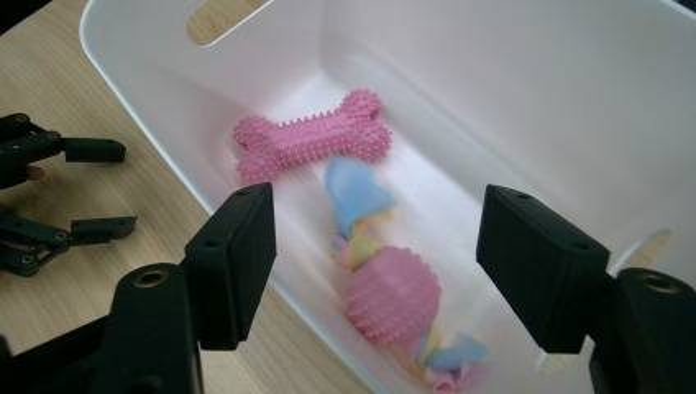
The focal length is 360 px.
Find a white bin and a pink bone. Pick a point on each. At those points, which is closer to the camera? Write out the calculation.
White bin: pixel (573, 99), depth ≈ 19.3 cm
Pink bone: pixel (309, 137), depth ≈ 26.1 cm
Compare the depths: 19.3 < 26.1
Closer to the camera: white bin
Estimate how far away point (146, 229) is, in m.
0.283
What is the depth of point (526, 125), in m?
0.232
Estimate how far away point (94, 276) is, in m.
0.273
